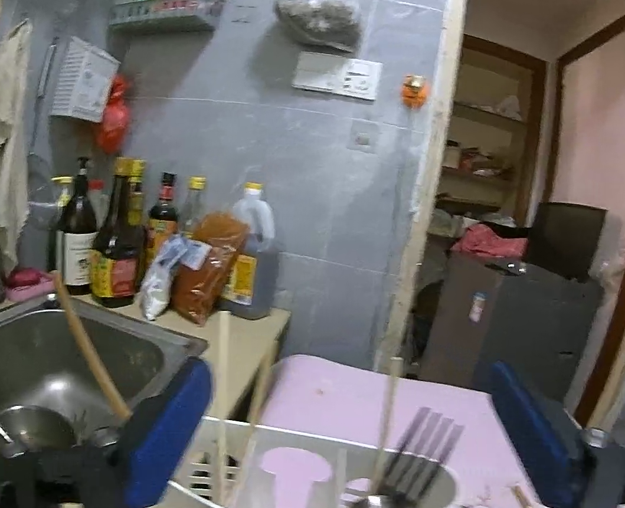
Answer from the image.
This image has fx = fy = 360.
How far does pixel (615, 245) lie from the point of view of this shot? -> Around 100.0 cm.
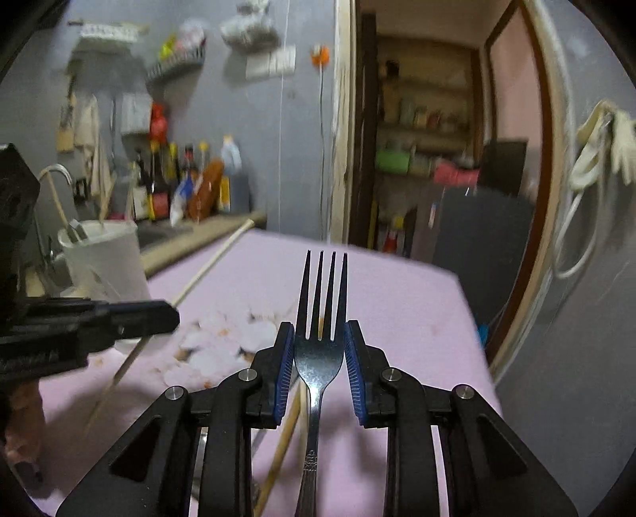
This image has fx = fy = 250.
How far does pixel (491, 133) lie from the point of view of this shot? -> Around 120.6 cm.
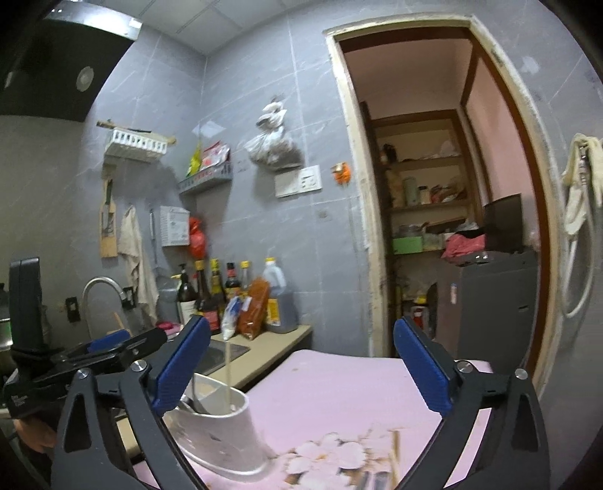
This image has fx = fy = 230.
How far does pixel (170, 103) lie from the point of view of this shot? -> Around 84.9 cm.
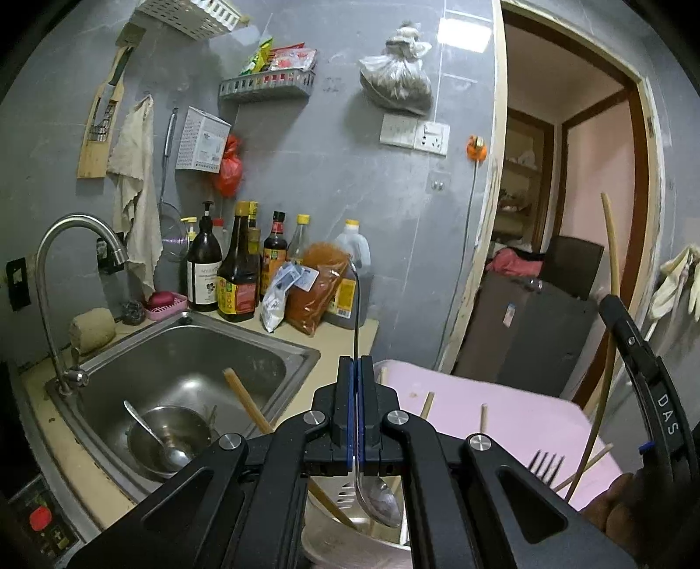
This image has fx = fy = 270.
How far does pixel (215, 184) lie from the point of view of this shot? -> Around 62.7 cm.
